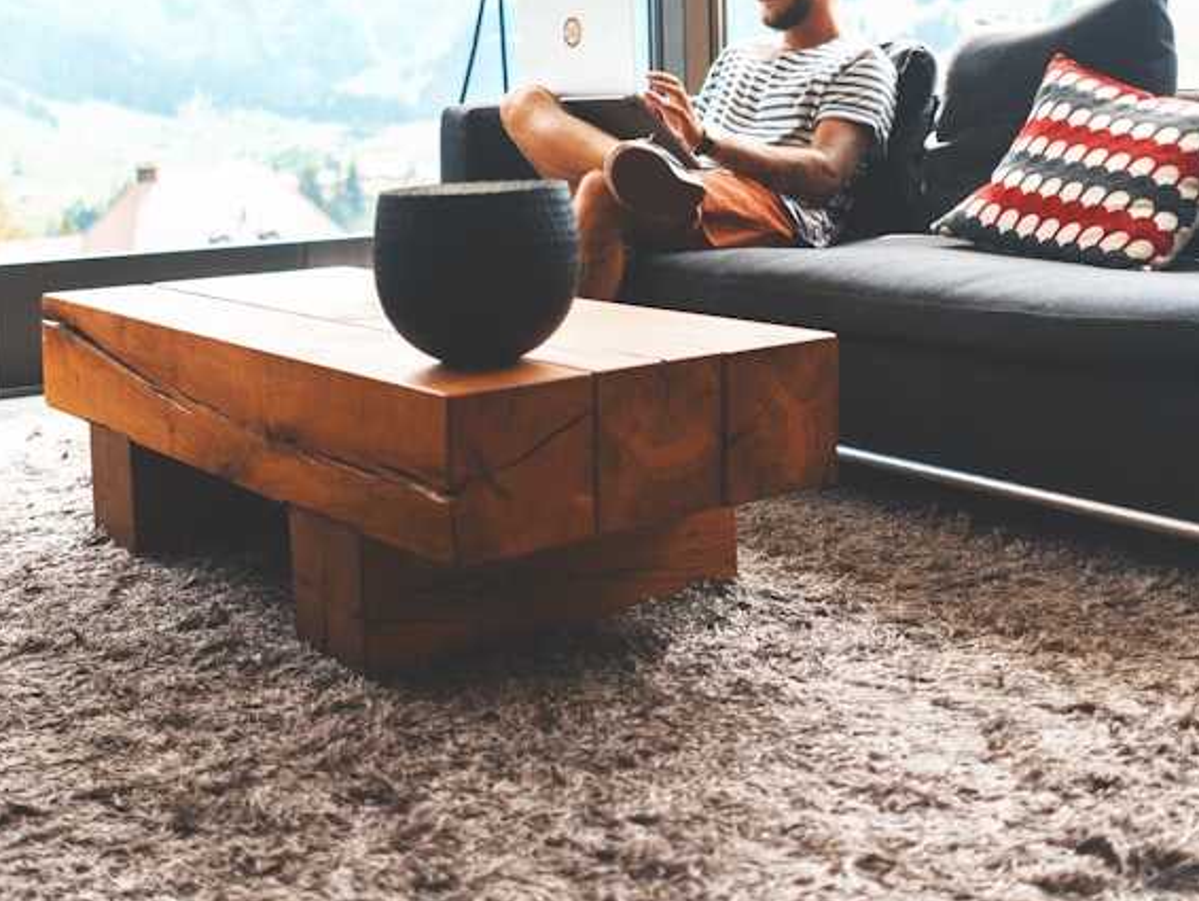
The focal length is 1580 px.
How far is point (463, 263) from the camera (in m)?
1.68
